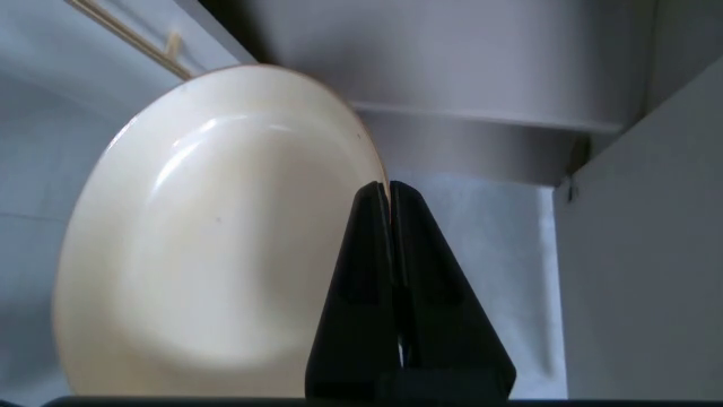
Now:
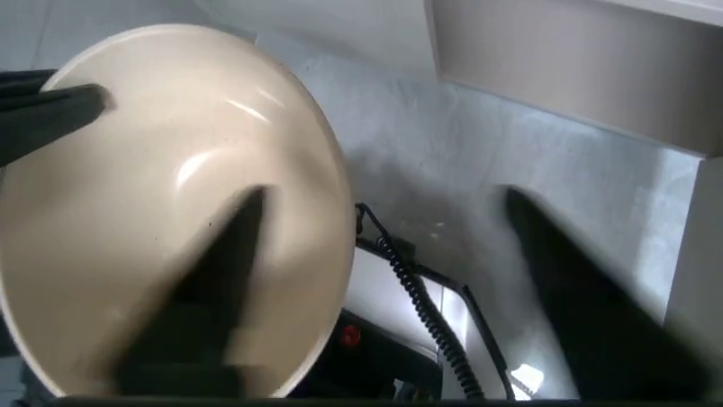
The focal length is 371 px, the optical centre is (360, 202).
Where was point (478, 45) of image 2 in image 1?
[378, 136]
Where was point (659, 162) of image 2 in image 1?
[538, 197]
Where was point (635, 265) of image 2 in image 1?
[544, 282]
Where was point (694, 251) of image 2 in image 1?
[562, 261]
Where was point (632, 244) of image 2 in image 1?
[537, 266]
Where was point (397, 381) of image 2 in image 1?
out of view
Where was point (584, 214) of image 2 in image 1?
[495, 248]
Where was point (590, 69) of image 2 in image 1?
[459, 140]
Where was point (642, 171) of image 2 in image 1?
[529, 206]
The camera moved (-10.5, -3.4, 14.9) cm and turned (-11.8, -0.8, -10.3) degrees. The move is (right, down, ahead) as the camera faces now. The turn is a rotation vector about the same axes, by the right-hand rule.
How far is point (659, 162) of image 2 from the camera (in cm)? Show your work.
In image 1: (538, 197)
Lens distortion: small
Without the rotation = (538, 197) rotated by (11.8, 0.8, 10.3) degrees = (552, 153)
Disparity in x = 552 - 659 = -107 px
Pixels from centre = 552 - 360 = 192 px
Depth = (focal length * move right - pixels from centre * move ahead) / disparity = (371 * (-10.5) - 192 * 14.9) / (-107) = (-3895.5 - 2860.8) / (-107) = -6756.3 / (-107) = 63.1 cm
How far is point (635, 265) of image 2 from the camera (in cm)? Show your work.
In image 1: (544, 282)
Lens distortion: small
Without the rotation = (544, 282) rotated by (11.8, 0.8, 10.3) degrees = (534, 236)
Disparity in x = 534 - 635 = -101 px
Pixels from centre = 534 - 360 = 174 px
Depth = (focal length * move right - pixels from centre * move ahead) / disparity = (371 * (-10.5) - 174 * 14.9) / (-101) = (-3895.5 - 2592.6) / (-101) = -6488.1 / (-101) = 64.2 cm
